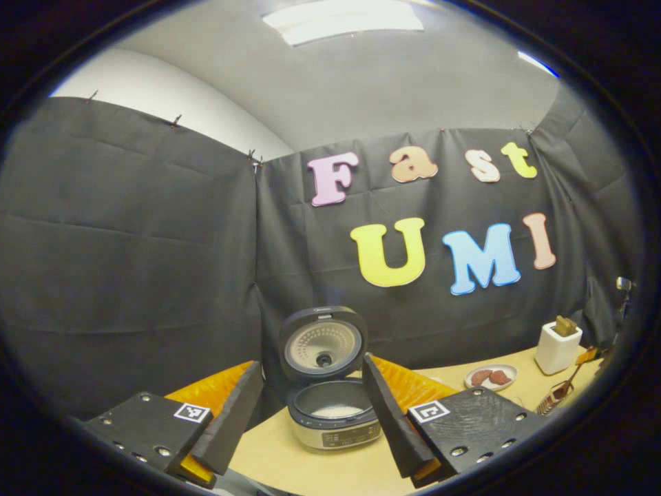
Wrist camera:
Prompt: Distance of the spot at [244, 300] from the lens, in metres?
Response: approximately 1.031 metres

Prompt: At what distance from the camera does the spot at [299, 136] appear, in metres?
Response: approximately 2.824 metres

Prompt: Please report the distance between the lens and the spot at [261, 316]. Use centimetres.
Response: approximately 108.3 centimetres

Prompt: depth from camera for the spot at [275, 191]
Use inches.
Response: approximately 50.5 inches

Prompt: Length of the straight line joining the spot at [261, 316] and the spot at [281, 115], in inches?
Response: approximately 108.4 inches

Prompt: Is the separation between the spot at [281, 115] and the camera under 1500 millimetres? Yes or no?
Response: no

